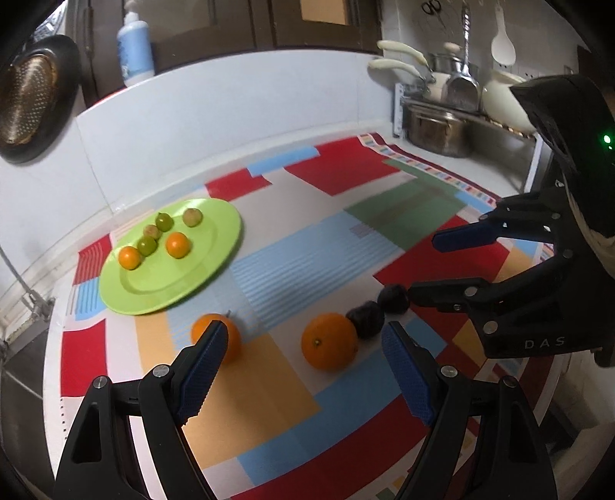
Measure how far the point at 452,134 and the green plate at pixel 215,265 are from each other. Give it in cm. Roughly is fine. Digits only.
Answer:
57
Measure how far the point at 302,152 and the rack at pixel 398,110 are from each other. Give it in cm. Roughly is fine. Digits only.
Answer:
32
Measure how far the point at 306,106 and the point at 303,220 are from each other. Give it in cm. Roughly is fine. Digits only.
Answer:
29
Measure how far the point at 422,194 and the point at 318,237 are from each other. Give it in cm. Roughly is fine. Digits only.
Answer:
20
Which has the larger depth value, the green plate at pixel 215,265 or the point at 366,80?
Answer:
point at 366,80
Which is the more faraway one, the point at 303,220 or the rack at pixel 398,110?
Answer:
rack at pixel 398,110
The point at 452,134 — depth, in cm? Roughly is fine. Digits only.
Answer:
42
